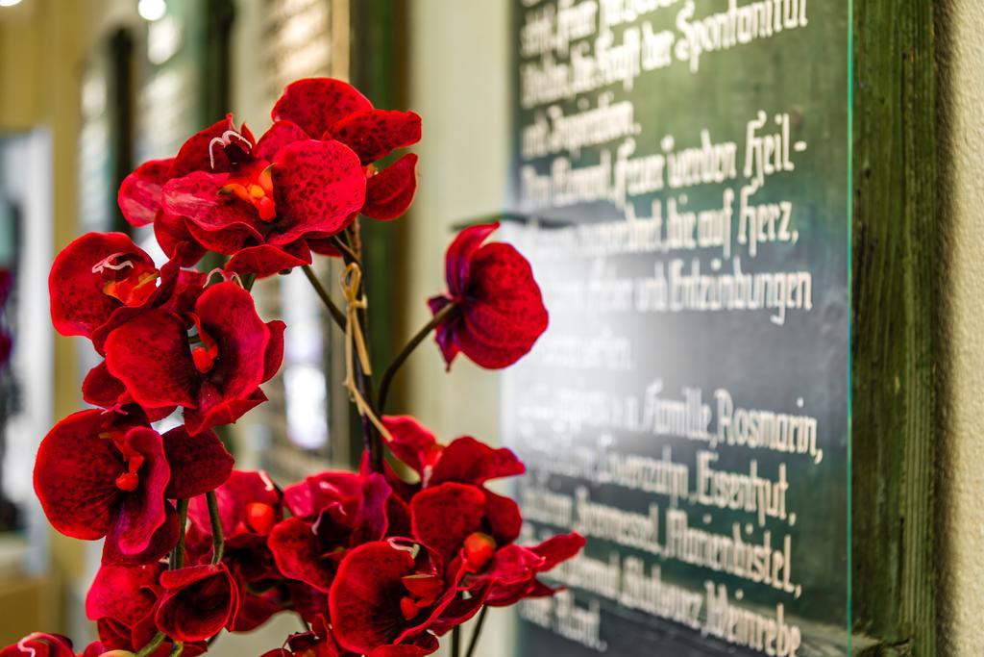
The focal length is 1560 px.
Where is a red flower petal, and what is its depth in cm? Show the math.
Position in the image: (495, 307)
Edges: (493, 368), (498, 242)
Apparent span = √((498 − 493)² + (368 − 242)²) = 126 px
True span ≈ 5.9 cm
Distance from the camera = focal length × true span ÷ apparent span = 1560 × 5.9 ÷ 126 = 73.0 cm
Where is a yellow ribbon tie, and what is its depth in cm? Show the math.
Position in the image: (357, 342)
Edges: (347, 265), (386, 440)
Apparent span = √((386 − 347)² + (440 − 265)²) = 179 px
True span ≈ 8.3 cm
Distance from the camera = focal length × true span ÷ apparent span = 1560 × 8.3 ÷ 179 = 72.3 cm
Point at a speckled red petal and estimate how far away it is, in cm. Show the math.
Position in the image: (144, 496)
Edges: (132, 555), (154, 430)
Apparent span = √((154 − 132)² + (555 − 430)²) = 127 px
True span ≈ 5.2 cm
Distance from the camera = focal length × true span ÷ apparent span = 1560 × 5.2 ÷ 127 = 63.9 cm
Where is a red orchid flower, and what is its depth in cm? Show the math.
Position in the image: (271, 204)
Edges: (166, 212), (365, 182)
Apparent span = √((365 − 166)² + (212 − 182)²) = 201 px
True span ≈ 8.6 cm
Distance from the camera = focal length × true span ÷ apparent span = 1560 × 8.6 ÷ 201 = 66.7 cm
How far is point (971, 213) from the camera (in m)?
0.809
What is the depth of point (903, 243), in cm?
81.8
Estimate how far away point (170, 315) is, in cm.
64.6
